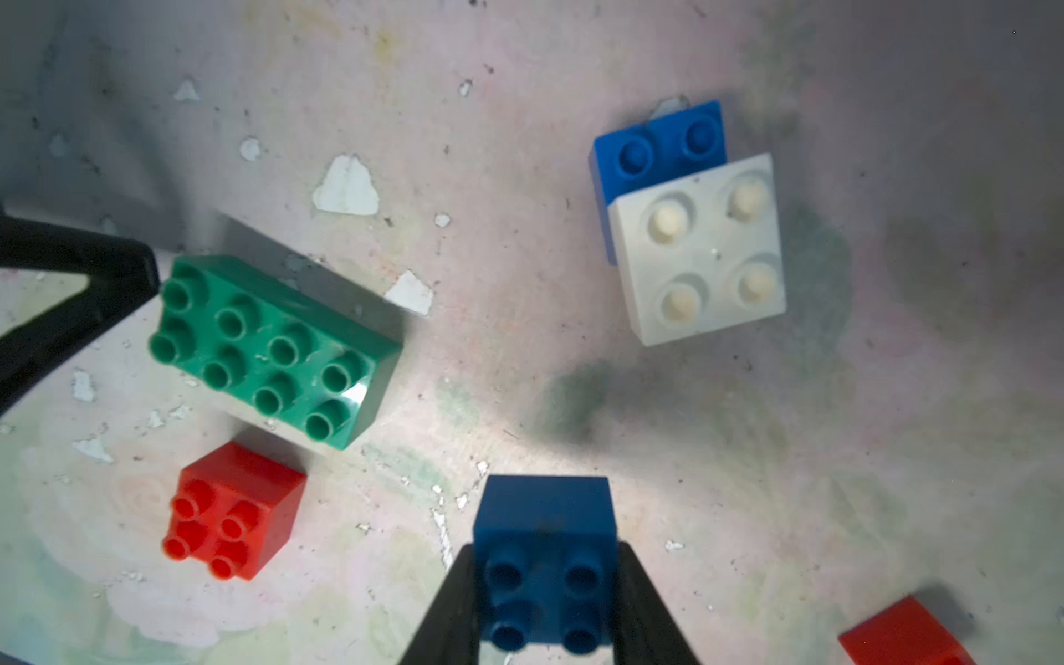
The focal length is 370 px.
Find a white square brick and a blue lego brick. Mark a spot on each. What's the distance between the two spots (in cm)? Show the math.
White square brick: pixel (696, 229), depth ≈ 8.0 cm
Blue lego brick: pixel (545, 530), depth ≈ 8.1 cm
Difference across the image ≈ 6.9 cm
Depth difference = 8.1 − 8.0 = 0.1 cm
Distance = √(difference across the image² + depth difference²) = √(6.9² + 0.1²) = 6.9 cm
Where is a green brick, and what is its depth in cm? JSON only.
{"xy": [245, 333], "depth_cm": 10.8}
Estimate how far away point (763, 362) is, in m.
0.126
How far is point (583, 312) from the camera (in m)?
0.125
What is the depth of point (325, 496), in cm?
14.6
